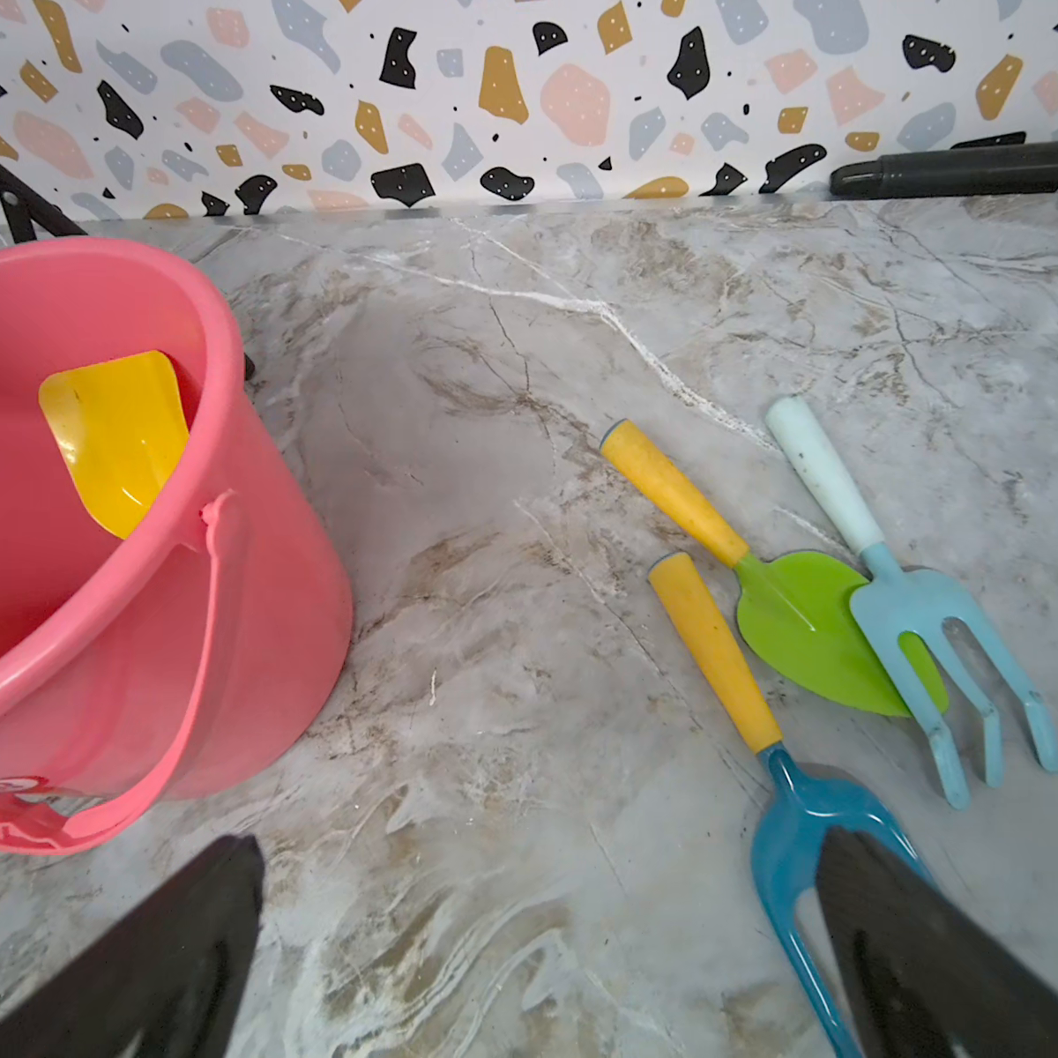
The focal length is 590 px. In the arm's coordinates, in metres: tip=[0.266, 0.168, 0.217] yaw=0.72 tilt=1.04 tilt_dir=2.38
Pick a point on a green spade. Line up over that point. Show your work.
Green spade: pixel (800, 622)
Spot straight below the gripper: (613, 909)
Offset right in the image: about 0.105 m
Offset up in the image: about 0.122 m
Image right, in the arm's axes = (cos(yaw), sin(yaw)) = (cos(0.72), sin(0.72)) = (0.752, 0.659)
Image up, in the arm's axes = (-sin(yaw), cos(yaw)) = (-0.659, 0.752)
Move = offset right * image right + offset up * image up = 0.105 * (0.752, 0.659) + 0.122 * (-0.659, 0.752) = (-0.001, 0.161) m
Goal = tip + move = (0.266, 0.168) + (-0.001, 0.161) = (0.265, 0.329) m
Distance to move = sqrt((-0.001)^2 + 0.161^2) = 0.161 m
Lined up before moving (within 0.02 m)? 0.161 >= 0.02, so no
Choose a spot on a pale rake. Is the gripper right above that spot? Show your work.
Pale rake: pixel (928, 630)
Spot straight below the gripper: (613, 909)
Offset right in the image: about 0.163 m
Offset up in the image: about 0.111 m
Image right, in the arm's axes = (cos(yaw), sin(yaw)) = (cos(0.72), sin(0.72)) = (0.752, 0.659)
Image up, in the arm's axes = (-sin(yaw), cos(yaw)) = (-0.659, 0.752)
Move = offset right * image right + offset up * image up = 0.163 * (0.752, 0.659) + 0.111 * (-0.659, 0.752) = (0.049, 0.191) m
Goal = tip + move = (0.266, 0.168) + (0.049, 0.191) = (0.315, 0.359) m
Distance to move = sqrt(0.049^2 + 0.191^2) = 0.197 m
Lined up (within 0.02 m)? 0.197 >= 0.02, so no
